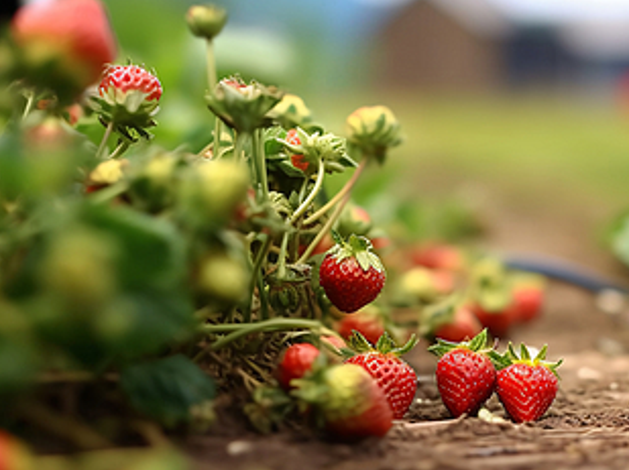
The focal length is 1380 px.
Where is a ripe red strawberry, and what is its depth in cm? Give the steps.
Pixel: (66, 41)
Edges: (13, 23), (115, 55)
Span in the image = √((115 − 13)² + (55 − 23)²) = 107 px
Actual span ≈ 3.5 cm
Depth = focal length × actual span ÷ span in the image = 1380 × 3.5 ÷ 107 = 45.1 cm
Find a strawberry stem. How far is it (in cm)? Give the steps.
Pixel: (255, 330)
Edges: (202, 332), (334, 334)
Span in the image = √((334 − 202)² + (334 − 332)²) = 132 px
Actual span ≈ 4.4 cm
Depth = focal length × actual span ÷ span in the image = 1380 × 4.4 ÷ 132 = 46.0 cm
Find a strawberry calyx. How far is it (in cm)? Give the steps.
Pixel: (316, 149)
Edges: (277, 139), (357, 163)
Span in the image = √((357 − 277)² + (163 − 139)²) = 84 px
Actual span ≈ 3.0 cm
Depth = focal length × actual span ÷ span in the image = 1380 × 3.0 ÷ 84 = 49.3 cm
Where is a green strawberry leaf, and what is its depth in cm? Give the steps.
Pixel: (167, 387)
Edges: (121, 385), (214, 389)
Span in the image = √((214 − 121)² + (389 − 385)²) = 93 px
Actual span ≈ 2.9 cm
Depth = focal length × actual span ÷ span in the image = 1380 × 2.9 ÷ 93 = 43.0 cm
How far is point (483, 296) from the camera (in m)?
0.759
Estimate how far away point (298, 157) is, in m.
0.523
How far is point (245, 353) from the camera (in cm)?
48.9
